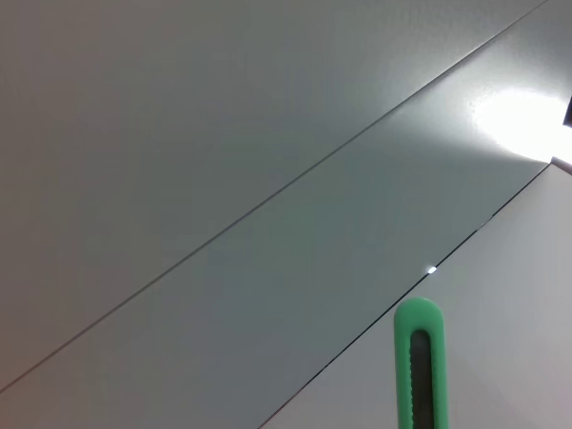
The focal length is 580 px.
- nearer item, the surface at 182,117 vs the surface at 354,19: The surface at 182,117
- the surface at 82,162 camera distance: 38.4 centimeters
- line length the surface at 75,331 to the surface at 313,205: 26.5 centimeters
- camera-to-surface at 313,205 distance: 60.7 centimeters
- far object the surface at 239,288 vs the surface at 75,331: The surface at 239,288
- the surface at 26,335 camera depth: 42.9 centimeters
